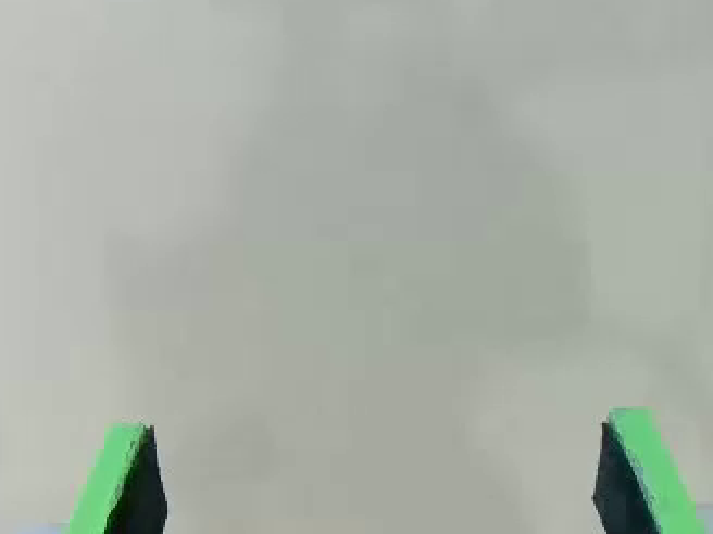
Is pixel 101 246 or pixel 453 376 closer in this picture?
pixel 453 376

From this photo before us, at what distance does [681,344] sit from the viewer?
0.789ft

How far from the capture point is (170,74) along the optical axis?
0.27m

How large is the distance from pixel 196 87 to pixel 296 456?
13.2 cm

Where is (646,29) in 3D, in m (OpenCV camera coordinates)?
(0.099, -0.080, 0.247)

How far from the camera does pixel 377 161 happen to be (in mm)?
258

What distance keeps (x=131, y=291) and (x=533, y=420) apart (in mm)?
143

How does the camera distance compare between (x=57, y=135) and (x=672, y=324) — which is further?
(x=57, y=135)

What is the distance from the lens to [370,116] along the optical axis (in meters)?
0.26

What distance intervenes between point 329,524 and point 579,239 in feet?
0.41

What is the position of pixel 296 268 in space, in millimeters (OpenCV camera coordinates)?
(-20, 0, 260)

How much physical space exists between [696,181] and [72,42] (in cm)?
23.0

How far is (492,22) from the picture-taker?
0.26 m

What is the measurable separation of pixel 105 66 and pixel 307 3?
0.08 m

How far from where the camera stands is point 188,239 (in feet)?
0.88

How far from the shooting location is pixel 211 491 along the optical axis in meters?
0.26

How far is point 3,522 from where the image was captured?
0.891ft

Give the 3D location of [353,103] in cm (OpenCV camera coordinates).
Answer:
(-0.1, -5.5, 26.1)

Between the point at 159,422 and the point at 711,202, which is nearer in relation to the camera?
the point at 711,202

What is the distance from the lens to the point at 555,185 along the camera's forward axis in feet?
0.82

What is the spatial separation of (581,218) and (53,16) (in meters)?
0.21
